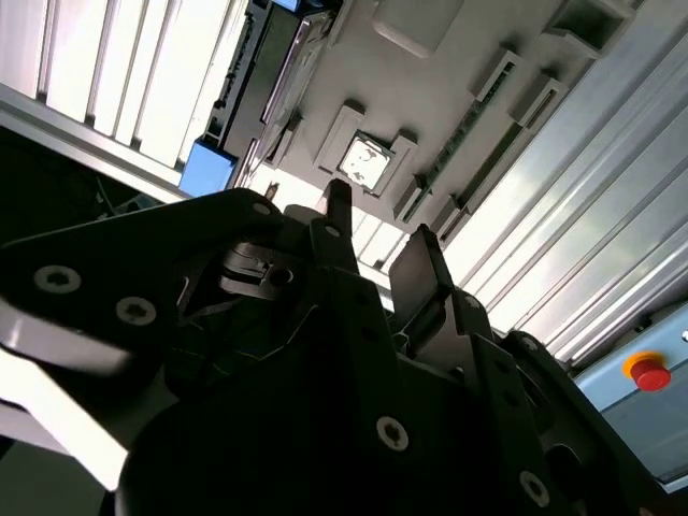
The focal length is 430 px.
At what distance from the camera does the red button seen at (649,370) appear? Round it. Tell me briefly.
The red button seen at (649,370) has a depth from the camera of 38 centimeters.
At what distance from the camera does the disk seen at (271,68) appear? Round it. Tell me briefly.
The disk seen at (271,68) has a depth from the camera of 17 centimeters.
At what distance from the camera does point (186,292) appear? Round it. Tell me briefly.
Point (186,292) has a depth from the camera of 9 centimeters.
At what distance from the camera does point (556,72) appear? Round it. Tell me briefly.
Point (556,72) has a depth from the camera of 30 centimeters.
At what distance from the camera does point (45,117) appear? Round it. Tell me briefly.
Point (45,117) has a depth from the camera of 35 centimeters.
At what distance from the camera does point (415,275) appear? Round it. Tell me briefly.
Point (415,275) has a depth from the camera of 14 centimeters.
